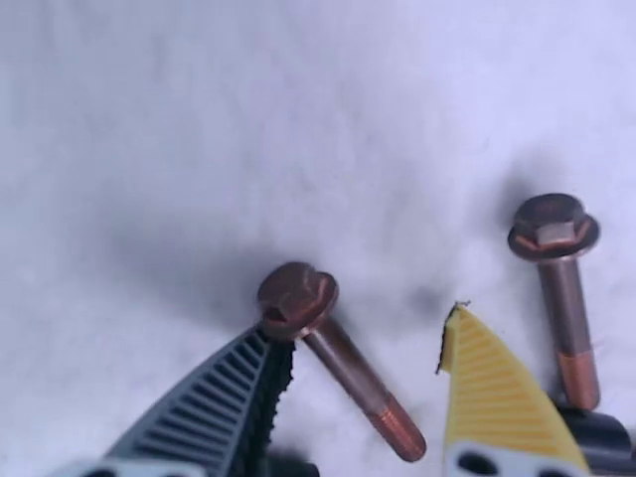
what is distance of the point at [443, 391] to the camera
142 millimeters

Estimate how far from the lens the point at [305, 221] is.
119 millimeters

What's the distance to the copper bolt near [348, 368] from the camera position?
120 millimeters

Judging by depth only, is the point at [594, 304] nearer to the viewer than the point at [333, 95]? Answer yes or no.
No

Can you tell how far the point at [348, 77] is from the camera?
109 millimeters

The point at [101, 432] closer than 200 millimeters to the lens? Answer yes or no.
Yes

